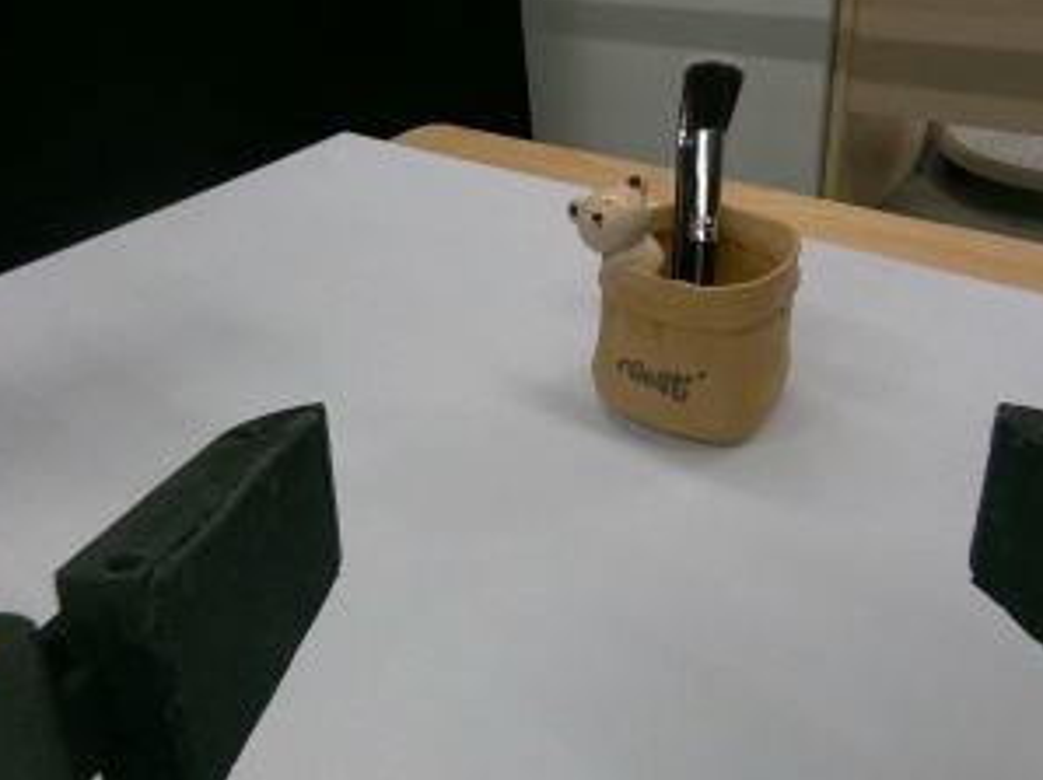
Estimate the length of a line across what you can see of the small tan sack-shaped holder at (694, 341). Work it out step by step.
Physical span ≈ 7.3 cm
Edges: (603, 310), (790, 334)
Apparent span = sqrt((790 - 603)^2 + (334 - 310)^2) = 189 px
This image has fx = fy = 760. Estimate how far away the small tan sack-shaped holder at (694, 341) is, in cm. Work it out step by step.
Depth = focal length * physical span / apparent span = 760 * 7.3 / 189 = 29.4 cm
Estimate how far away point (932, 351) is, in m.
0.354
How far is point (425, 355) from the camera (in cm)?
38.9
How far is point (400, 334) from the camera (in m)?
0.407
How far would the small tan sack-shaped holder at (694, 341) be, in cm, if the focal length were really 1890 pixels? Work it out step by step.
Depth = focal length * physical span / apparent span = 1890 * 7.3 / 189 = 73.0 cm
